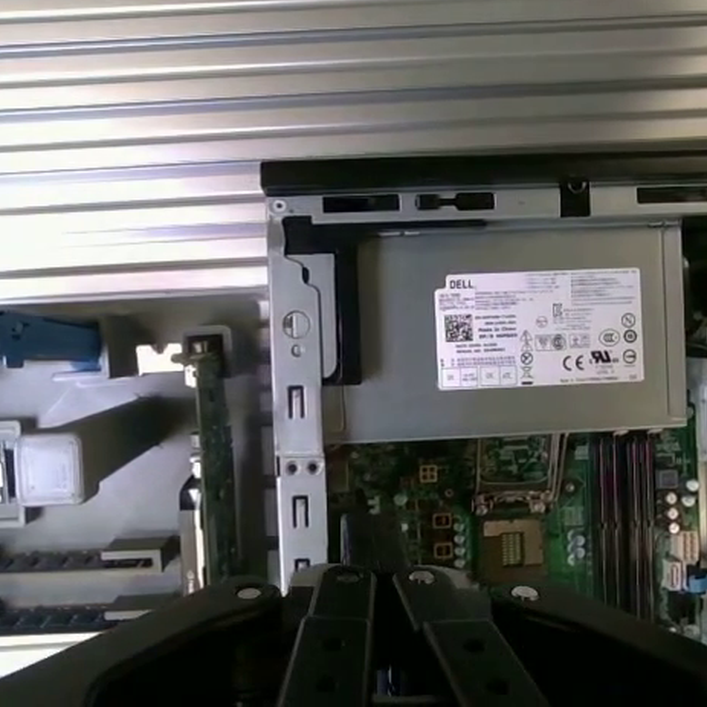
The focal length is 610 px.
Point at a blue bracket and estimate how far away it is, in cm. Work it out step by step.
Position in the image: (11, 336)
Edge pixels: (24, 363), (25, 315)
Size in pixels = sqrt((25 - 24)^2 + (363 - 315)^2) = 48 px
Real size: about 2.1 cm
Depth = focal length * real size / size in pixels = 610 * 2.1 / 48 = 26.7 cm
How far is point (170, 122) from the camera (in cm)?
37.6
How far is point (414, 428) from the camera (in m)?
0.224
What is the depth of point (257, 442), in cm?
37.9
